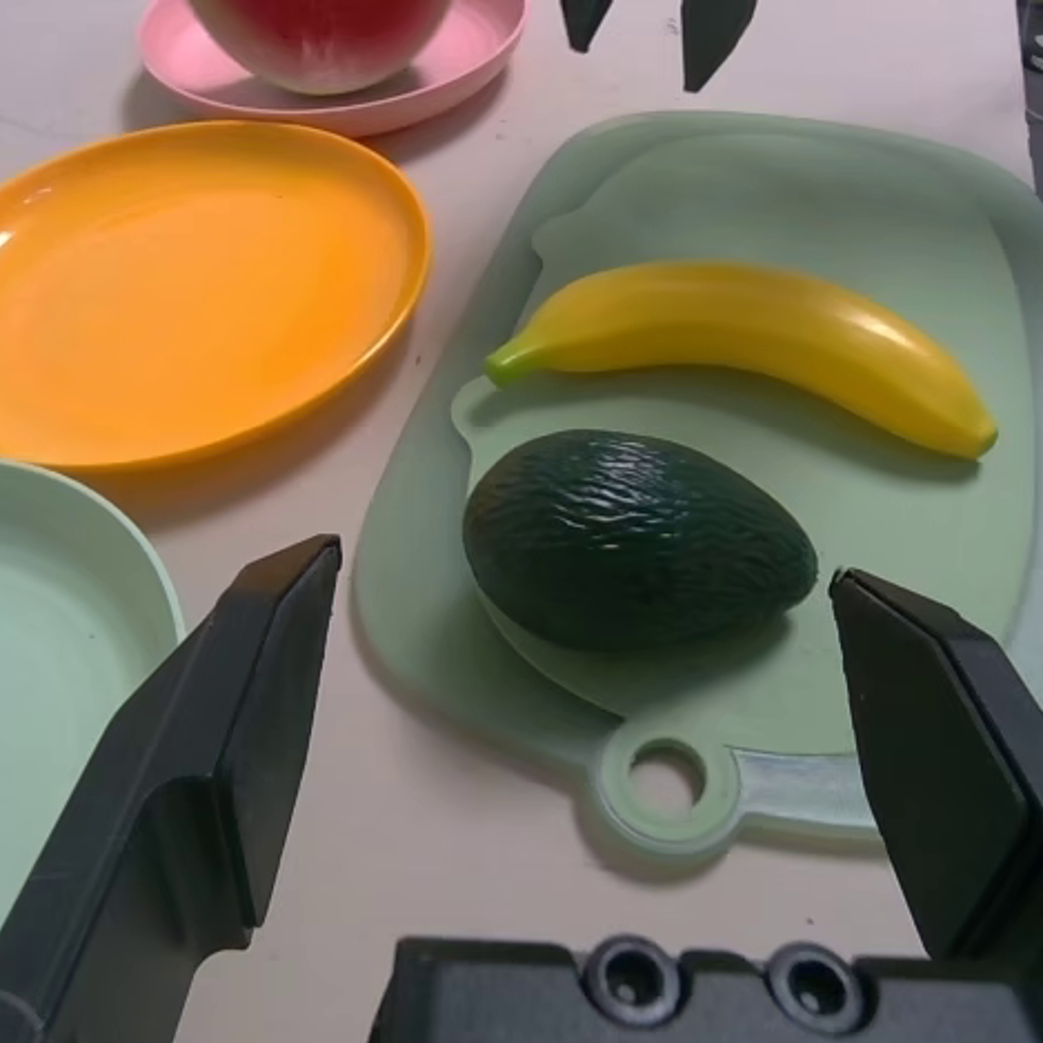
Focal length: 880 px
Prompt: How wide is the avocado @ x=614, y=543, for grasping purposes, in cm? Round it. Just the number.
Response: 5

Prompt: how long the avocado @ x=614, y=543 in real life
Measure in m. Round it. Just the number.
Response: 0.09

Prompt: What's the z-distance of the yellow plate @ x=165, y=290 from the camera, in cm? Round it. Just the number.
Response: 35

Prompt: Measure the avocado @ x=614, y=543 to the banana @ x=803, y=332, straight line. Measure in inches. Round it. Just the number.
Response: 5

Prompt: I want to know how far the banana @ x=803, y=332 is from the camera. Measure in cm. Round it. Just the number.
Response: 28

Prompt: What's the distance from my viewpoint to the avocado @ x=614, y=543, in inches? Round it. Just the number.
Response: 8

